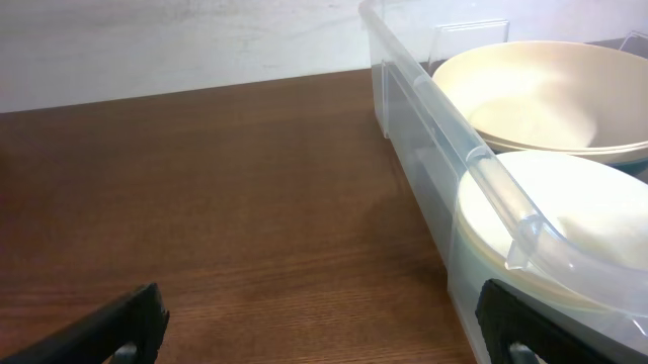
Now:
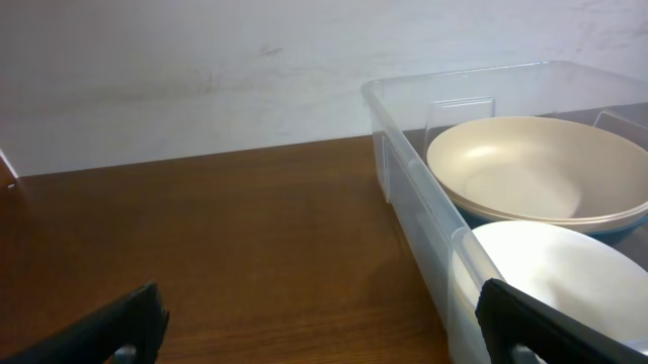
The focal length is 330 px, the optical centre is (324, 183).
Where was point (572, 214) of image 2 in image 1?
[588, 144]
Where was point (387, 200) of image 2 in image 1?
[385, 136]
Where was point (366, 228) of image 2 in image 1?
[362, 164]
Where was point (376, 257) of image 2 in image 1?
[372, 194]
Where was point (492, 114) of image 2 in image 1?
[505, 40]
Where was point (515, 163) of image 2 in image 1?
[526, 94]
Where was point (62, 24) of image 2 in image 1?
out of view
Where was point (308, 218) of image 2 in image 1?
[300, 155]
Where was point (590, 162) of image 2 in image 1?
[611, 90]
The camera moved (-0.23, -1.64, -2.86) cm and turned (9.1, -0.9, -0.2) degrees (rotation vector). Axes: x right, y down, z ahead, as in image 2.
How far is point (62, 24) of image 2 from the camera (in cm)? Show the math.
Same point in image 1: out of view, so can't triangulate
Depth by eye ≈ 50.7 cm
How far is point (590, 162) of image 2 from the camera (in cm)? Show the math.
Same point in image 1: (611, 90)
Lens distortion: small
Without the rotation = (611, 90) rotated by (-9.1, 0.9, 0.2) degrees = (611, 145)
Parallax in x = 611 − 590 = 21 px
Pixels from centre = 611 − 324 = 287 px
Depth = (focal length × move right − pixels from centre × move ahead) ÷ parallax = (330 × (-0.23) − 287 × (-2.86)) ÷ 21 = (-75.9 − (-820.82)) ÷ 21 = 744.92 ÷ 21 = 35.5 cm
